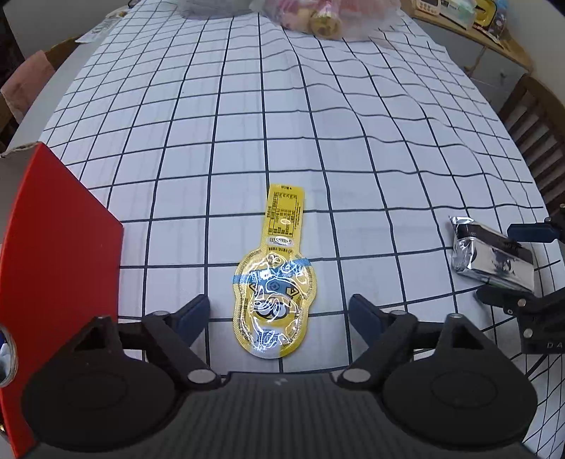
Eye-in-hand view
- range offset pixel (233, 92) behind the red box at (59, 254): 15 centimeters
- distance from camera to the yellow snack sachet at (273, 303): 16 centimeters
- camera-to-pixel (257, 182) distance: 21 centimeters
